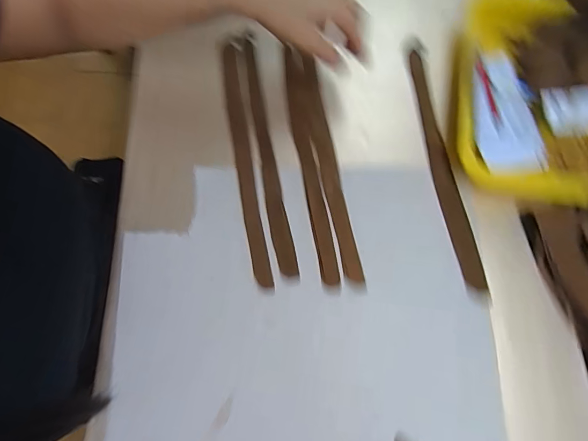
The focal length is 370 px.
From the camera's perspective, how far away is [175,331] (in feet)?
1.297

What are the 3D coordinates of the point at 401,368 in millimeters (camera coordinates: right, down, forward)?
(112, 156, 392)

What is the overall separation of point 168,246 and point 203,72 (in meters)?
0.228

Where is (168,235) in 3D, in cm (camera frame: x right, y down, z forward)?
(-14.2, 1.7, 40.9)

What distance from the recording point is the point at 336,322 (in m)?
0.402

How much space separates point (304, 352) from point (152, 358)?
0.536 ft

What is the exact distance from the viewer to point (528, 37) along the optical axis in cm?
47.2

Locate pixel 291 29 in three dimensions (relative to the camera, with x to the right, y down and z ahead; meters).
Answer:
(-0.003, -0.188, 0.362)

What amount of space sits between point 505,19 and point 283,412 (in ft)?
1.789

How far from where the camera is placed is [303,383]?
0.394 meters

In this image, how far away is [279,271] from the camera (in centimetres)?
40.7

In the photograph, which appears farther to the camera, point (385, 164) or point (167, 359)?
point (385, 164)

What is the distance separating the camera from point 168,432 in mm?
365

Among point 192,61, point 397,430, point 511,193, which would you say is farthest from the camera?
point 192,61

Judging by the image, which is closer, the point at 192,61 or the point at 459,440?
the point at 459,440

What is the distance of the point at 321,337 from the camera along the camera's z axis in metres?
0.401

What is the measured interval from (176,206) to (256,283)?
130 mm

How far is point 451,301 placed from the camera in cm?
41.0

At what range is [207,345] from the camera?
0.397 m

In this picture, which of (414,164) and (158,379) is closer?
(158,379)

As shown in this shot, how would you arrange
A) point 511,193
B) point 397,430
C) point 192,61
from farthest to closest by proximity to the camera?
point 192,61, point 511,193, point 397,430

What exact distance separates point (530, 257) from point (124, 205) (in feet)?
1.532

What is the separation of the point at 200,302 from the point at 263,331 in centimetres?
7.7
